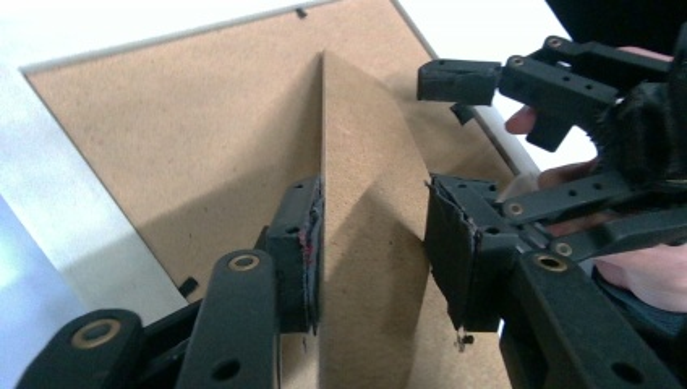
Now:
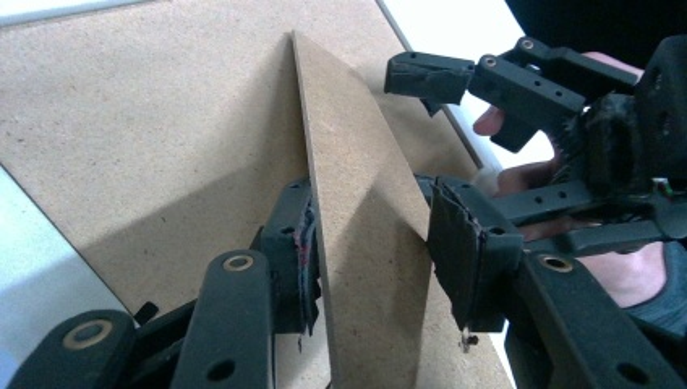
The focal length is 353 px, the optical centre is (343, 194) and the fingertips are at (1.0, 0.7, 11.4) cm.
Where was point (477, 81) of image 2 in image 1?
[505, 82]
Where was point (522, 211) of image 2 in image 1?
[554, 206]
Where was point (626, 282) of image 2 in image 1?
[684, 282]
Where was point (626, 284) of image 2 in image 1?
[684, 283]
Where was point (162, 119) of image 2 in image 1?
[209, 126]
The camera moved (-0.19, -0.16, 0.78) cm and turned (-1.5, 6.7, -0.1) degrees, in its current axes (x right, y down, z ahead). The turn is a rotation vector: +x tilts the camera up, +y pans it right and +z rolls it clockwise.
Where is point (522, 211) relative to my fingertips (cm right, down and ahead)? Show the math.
In image 1: (554, 206)
Lens distortion: small, but the shift is too small to rely on once the turn is undone
Depth ≈ 14.4 cm
Right of the camera = (x - centre x) · depth / focal length = (522 - 343) · 14.4 / 353 = 7.3 cm
Down from the camera = (y - centre y) · depth / focal length = (211 - 194) · 14.4 / 353 = 0.7 cm
From the fingertips = (right, down, depth) - fingertips = (7.3, 0.7, 14.4) - (1.0, 0.7, 11.4) = (6.3, 0.0, 3.0) cm
Between the fingers? no
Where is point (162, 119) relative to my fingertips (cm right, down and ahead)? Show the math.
In image 1: (209, 126)
Lens distortion: small
Without the rotation = (209, 126) rotated by (1.5, -6.7, 0.1) degrees = (159, 112)
Parallax in y = 112 - 119 = -7 px, too small to triangulate
Depth ≈ 13.7 cm
Right of the camera = (x - centre x) · depth / focal length = (162 - 343) · 13.7 / 353 = -7.0 cm
Down from the camera = (y - centre y) · depth / focal length = (119 - 194) · 13.7 / 353 = -2.9 cm
From the fingertips = (right, down, depth) - fingertips = (-7.0, -2.9, 13.7) - (1.0, 0.7, 11.4) = (-8.0, -3.6, 2.3) cm
Between the fingers? no
